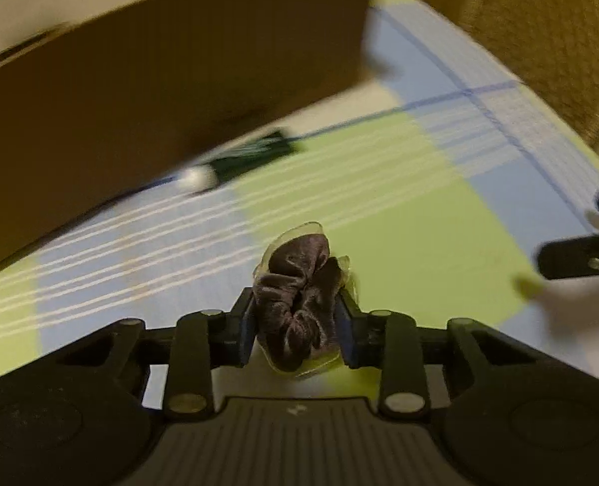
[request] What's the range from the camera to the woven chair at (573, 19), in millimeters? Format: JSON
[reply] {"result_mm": 485}
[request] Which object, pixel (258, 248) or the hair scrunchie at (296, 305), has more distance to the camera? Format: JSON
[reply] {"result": "pixel (258, 248)"}
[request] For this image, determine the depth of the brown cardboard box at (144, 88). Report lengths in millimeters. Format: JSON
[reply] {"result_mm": 178}
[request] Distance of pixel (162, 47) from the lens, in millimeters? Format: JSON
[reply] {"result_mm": 169}
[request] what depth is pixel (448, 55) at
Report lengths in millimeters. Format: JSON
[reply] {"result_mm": 292}
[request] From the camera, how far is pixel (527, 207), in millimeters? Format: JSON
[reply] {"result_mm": 209}
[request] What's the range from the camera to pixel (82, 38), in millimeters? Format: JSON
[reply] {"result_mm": 137}
